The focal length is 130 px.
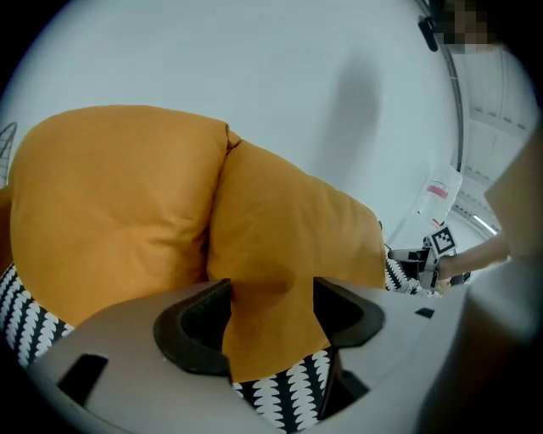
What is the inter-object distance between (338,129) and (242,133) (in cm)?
28.9

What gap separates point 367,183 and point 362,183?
0.119ft

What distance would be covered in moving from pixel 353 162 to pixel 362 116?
0.548ft

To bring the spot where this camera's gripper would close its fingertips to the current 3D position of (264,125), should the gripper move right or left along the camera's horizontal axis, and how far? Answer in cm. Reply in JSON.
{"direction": "left", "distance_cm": 3.3}

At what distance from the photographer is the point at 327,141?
1.122 feet

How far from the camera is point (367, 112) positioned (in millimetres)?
315

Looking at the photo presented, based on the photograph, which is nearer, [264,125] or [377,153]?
[264,125]

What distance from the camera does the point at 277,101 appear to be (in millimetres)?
257

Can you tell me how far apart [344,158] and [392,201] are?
0.525 meters

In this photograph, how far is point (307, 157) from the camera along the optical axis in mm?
352

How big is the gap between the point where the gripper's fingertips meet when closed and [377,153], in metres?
0.595

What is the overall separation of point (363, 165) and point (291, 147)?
0.313 m

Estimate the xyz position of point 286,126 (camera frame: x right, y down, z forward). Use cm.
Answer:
(3.1, -22.7, 29.5)

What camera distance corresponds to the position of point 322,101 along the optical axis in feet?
0.906

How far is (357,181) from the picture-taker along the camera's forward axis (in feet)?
1.479

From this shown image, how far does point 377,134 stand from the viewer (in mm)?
367

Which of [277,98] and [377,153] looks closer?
[277,98]

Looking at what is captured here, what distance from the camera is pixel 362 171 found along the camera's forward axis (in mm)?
433

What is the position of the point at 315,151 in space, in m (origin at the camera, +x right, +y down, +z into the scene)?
(0.121, -0.186, 0.348)

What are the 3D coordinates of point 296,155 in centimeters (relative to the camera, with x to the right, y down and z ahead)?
(6.3, -16.5, 34.1)

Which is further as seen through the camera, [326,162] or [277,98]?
[326,162]

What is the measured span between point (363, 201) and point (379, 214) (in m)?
0.230

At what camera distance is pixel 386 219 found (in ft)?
2.226

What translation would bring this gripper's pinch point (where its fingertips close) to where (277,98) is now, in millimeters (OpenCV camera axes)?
(-1, -338, 143)
